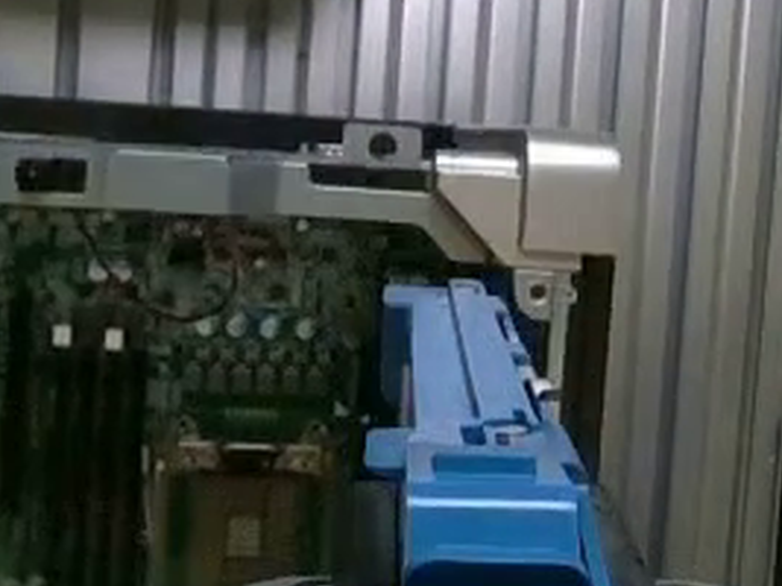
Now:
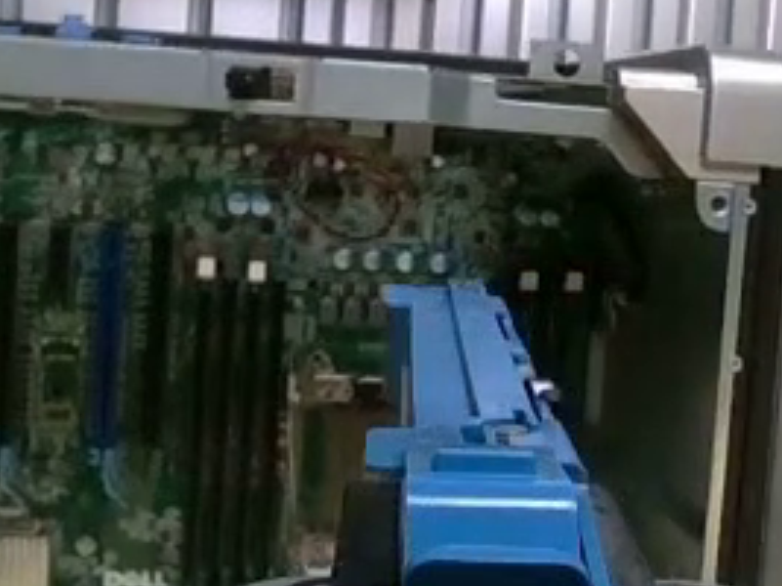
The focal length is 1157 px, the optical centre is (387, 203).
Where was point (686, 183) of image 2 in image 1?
[505, 270]
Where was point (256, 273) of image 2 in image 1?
[113, 342]
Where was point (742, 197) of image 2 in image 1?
[562, 285]
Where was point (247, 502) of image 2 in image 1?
[111, 570]
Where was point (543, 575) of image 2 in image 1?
on the gripper
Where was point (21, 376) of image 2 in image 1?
out of view
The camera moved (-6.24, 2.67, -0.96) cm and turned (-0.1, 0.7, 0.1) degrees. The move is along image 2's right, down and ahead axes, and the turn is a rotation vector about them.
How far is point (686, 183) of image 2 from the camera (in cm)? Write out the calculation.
Match in image 1: (505, 270)
Lens distortion: small
Without the rotation = (505, 270) rotated by (0.1, -0.7, -0.1) degrees = (491, 268)
Disparity in x = 491 - 686 = -195 px
Pixels from centre = 491 - 387 = 104 px
Depth = (focal length * move right - pixels from centre * move ahead) / disparity = (1157 * (-6.24) - 104 * (-0.96)) / (-195) = (-7219.68 - (-99.84)) / (-195) = -7119.84 / (-195) = 36.5 cm
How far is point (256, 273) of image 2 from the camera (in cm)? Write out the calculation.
Match in image 1: (113, 342)
Lens distortion: small
Without the rotation = (113, 342) rotated by (0.1, -0.7, -0.1) degrees = (98, 341)
Disparity in x = 98 - 256 = -158 px
Pixels from centre = 98 - 387 = -289 px
Depth = (focal length * move right - pixels from centre * move ahead) / disparity = (1157 * (-6.24) - (-289) * (-0.96)) / (-158) = (-7219.68 - 277.44) / (-158) = -7497.12 / (-158) = 47.5 cm
